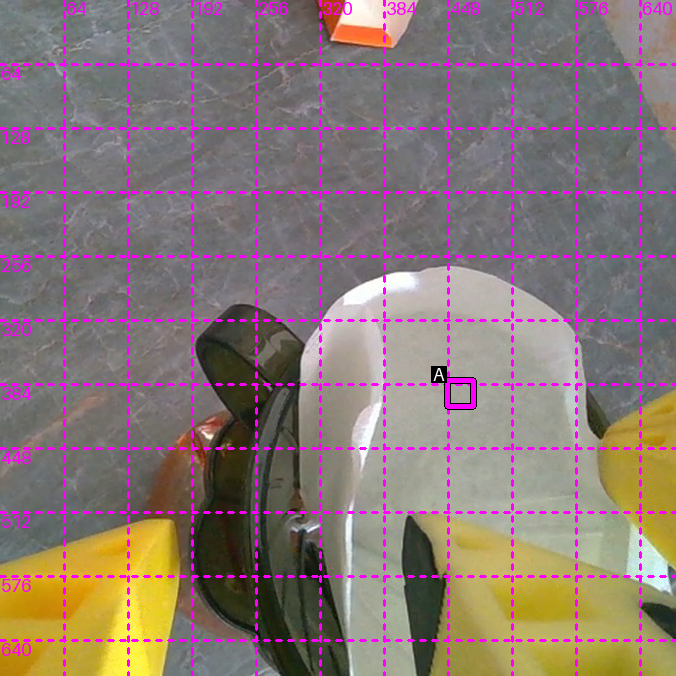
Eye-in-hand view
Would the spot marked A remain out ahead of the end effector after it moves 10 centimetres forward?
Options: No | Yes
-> No
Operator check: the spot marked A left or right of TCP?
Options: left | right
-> right
